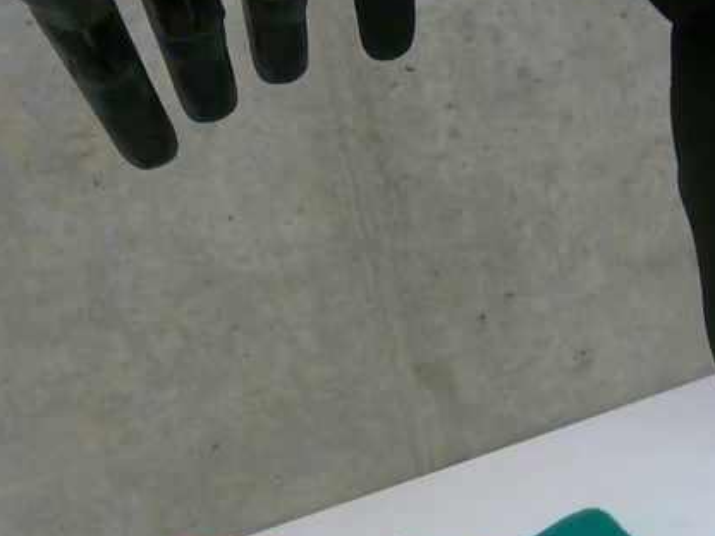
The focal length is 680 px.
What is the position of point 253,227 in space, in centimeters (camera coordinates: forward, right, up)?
(67.8, -10.1, 3.9)

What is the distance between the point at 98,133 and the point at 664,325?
656 mm

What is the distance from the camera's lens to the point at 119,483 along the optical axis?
2.166ft

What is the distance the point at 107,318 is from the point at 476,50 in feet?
1.515

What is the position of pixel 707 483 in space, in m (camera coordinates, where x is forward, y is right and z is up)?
(0.553, 0.304, -0.187)

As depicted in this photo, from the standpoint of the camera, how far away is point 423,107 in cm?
71.2

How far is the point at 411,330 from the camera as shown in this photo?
72.0 cm

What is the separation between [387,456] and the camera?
72.0cm

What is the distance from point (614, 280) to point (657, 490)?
0.280m

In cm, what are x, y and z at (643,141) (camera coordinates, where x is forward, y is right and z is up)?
(77.3, 33.4, 14.8)

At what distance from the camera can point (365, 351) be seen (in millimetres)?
710

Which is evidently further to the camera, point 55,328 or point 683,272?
point 683,272

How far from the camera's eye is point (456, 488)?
0.680m

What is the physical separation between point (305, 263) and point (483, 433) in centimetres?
27.8

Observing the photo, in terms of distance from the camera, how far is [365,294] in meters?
0.707

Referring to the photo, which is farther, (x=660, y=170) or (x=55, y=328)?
(x=660, y=170)

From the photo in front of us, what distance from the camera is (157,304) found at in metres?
0.662

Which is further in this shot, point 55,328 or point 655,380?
point 655,380

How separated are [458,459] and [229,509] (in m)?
0.251

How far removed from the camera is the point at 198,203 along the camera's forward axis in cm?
66.6

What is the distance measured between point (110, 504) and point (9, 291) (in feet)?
0.732
